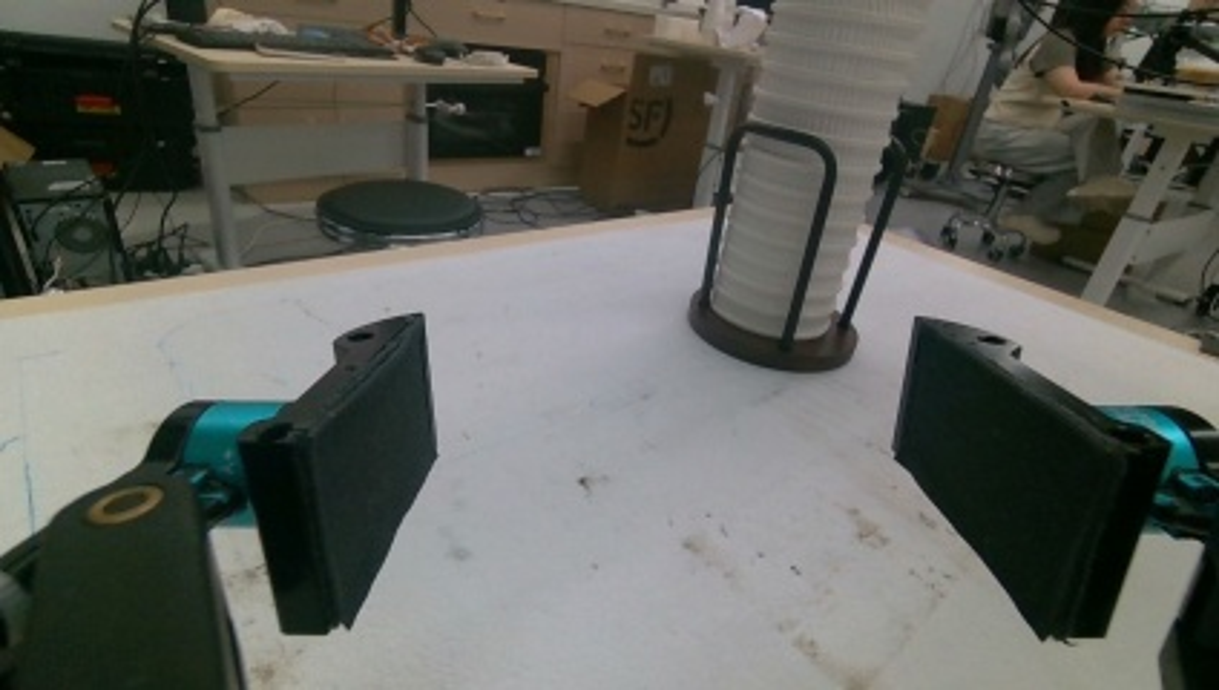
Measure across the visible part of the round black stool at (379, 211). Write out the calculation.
Actual size ≈ 29.9 cm
Edges: (317, 211), (481, 211)
Apparent size = 481 - 317 = 164 px
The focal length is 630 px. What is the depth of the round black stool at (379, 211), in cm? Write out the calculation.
Distance = focal length * actual size / apparent size = 630 * 29.9 / 164 = 114.9 cm
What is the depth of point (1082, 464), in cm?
6.5
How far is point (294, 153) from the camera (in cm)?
176.9
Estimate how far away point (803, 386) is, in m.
0.349
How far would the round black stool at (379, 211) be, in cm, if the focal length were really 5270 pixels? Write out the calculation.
Distance = focal length * actual size / apparent size = 5270 * 29.9 / 164 = 960.8 cm
